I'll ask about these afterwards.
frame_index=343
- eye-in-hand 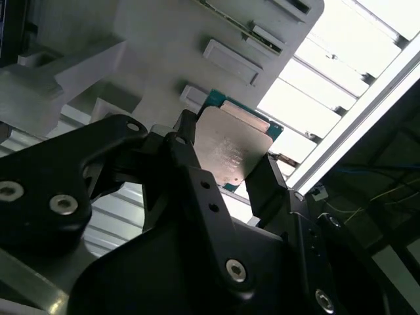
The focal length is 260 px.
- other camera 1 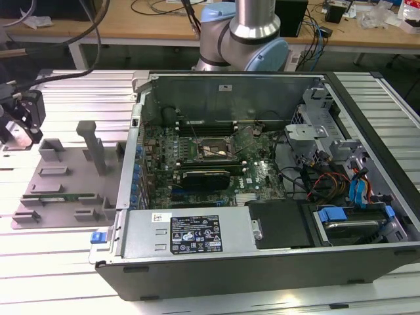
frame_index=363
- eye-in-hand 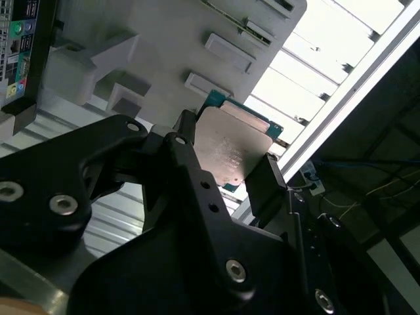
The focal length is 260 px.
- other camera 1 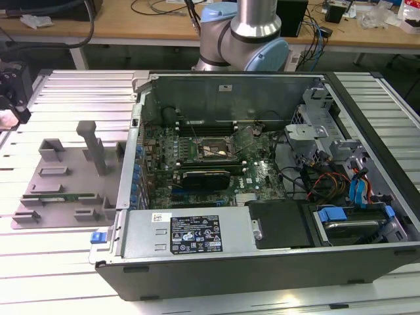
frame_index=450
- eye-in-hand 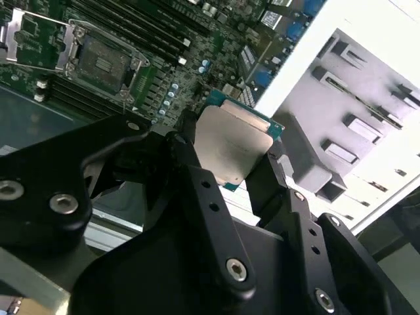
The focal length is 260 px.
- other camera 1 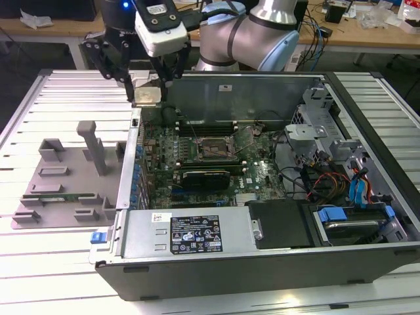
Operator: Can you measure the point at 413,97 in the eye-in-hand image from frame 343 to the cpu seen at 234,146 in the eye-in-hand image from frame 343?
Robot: 1262 mm
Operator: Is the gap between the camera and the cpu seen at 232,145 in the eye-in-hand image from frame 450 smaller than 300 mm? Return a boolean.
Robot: true
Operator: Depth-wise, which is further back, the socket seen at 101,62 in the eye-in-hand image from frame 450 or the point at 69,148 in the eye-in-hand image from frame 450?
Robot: the socket seen at 101,62 in the eye-in-hand image from frame 450
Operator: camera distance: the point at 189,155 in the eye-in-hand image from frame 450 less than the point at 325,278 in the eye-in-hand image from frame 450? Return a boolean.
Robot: false
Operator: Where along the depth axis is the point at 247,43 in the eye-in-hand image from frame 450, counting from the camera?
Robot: 298 mm
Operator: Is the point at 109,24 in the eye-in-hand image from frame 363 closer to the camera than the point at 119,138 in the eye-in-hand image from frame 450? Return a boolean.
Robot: false
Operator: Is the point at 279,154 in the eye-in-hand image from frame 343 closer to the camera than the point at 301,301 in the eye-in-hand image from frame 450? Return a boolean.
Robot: false
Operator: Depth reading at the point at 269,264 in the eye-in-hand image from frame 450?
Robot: 78 mm
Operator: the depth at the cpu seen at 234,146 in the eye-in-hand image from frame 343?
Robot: 143 mm
